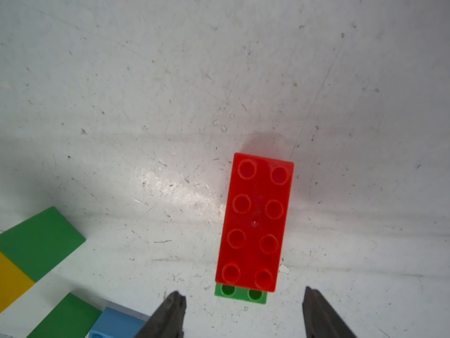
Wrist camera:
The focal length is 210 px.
(1) From this view, does the long red lego brick at (256, 212) appear narrower than 0.01 m? Return a boolean.
Solution: false
(2) Tell me whether the long red lego brick at (256, 212) needs to go down or up in the image to reach the green base cube at (236, 294).
Solution: down
